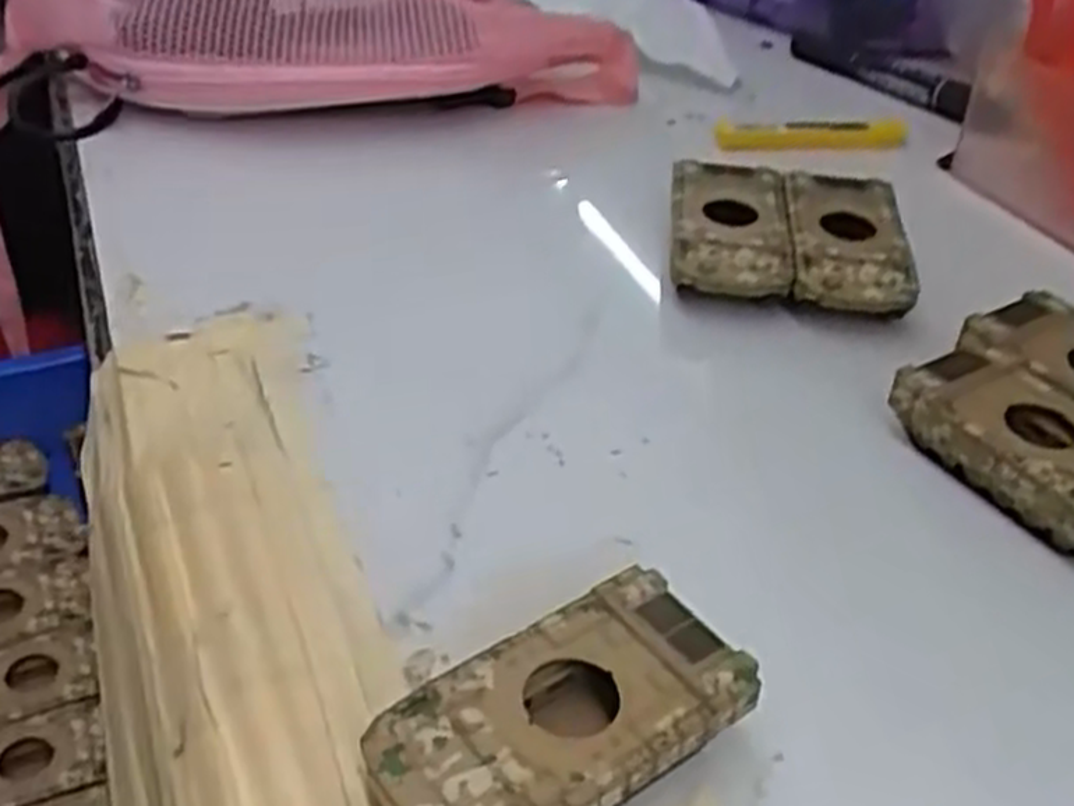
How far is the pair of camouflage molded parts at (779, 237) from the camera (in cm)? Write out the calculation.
Edge pixels: (671, 225), (911, 250)
Physical size parallel to the image plane ≈ 10.6 cm
Apparent size = √((911 - 671)² + (250 - 225)²) = 241 px
Focal length ≈ 1120 px
Depth = focal length · physical size / apparent size = 1120 · 10.6 / 241 = 49.3 cm
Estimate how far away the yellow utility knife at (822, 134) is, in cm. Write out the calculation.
Edge pixels: (714, 137), (907, 133)
Physical size parallel to the image plane ≈ 10.4 cm
Apparent size = √((907 - 714)² + (137 - 133)²) = 193 px
Depth = focal length · physical size / apparent size = 1120 · 10.4 / 193 = 60.4 cm
